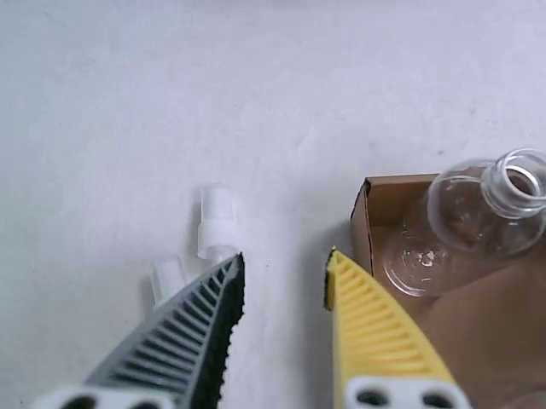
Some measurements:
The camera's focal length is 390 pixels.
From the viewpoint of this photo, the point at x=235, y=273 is 12cm away.
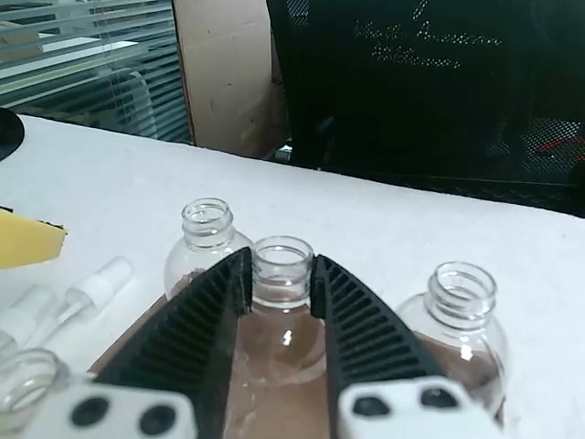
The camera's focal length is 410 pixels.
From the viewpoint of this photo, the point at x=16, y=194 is 42cm away.
